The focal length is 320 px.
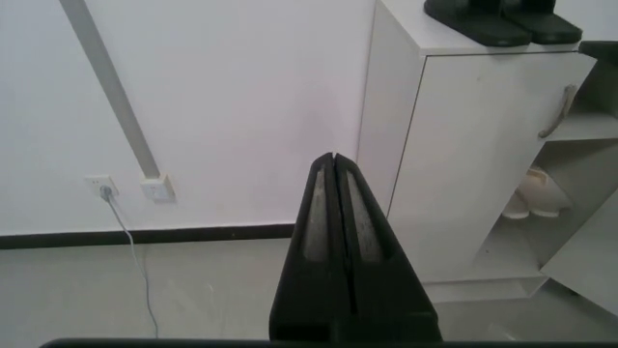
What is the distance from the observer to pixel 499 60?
1.236ft

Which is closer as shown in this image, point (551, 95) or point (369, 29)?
point (551, 95)

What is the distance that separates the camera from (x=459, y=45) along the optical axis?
14.25 inches

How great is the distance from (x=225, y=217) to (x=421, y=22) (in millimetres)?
693

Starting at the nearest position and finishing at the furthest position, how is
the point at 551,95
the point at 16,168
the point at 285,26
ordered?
the point at 551,95 → the point at 285,26 → the point at 16,168

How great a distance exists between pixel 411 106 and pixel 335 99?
11.41 inches

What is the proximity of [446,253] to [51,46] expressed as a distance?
0.88 metres

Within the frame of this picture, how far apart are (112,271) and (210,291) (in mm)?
297

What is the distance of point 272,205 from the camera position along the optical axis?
0.88m

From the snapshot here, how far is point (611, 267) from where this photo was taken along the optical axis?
646mm

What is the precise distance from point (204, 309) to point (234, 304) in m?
0.08

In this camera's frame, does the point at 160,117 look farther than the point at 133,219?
No

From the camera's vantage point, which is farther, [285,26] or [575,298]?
[575,298]

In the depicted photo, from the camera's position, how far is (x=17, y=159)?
2.392 ft

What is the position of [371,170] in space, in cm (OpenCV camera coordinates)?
(12.9, -1.4, 64.2)

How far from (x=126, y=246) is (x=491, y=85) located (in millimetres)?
999

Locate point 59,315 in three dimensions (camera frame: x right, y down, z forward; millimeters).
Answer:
(-649, 363, 817)

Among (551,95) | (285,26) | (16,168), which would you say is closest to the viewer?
(551,95)

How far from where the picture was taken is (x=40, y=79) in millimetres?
614

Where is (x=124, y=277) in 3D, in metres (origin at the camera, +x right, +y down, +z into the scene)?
(-0.515, 0.283, 0.878)

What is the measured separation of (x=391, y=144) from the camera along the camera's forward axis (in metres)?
0.51

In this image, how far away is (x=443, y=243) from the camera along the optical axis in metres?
0.65

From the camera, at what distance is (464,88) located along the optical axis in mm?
397
